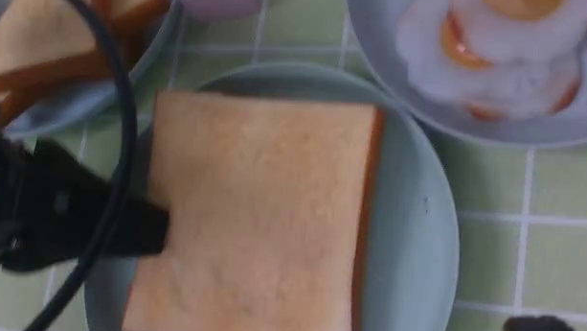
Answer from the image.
**Question:** Depth of the spot at (299, 258) from the viewer? Answer in a sentence.
**Answer:** Relative to the camera, the spot at (299, 258) sits at a depth of 39.0 cm.

**Question:** The spot at (390, 245) is how far from the camera? Answer in a sentence.
**Answer:** Looking through the camera, the spot at (390, 245) is about 40.2 cm away.

**Question:** How far away from the viewer does the spot at (205, 169) sit? Answer in a sentence.
**Answer:** The spot at (205, 169) has a depth from the camera of 41.3 cm.

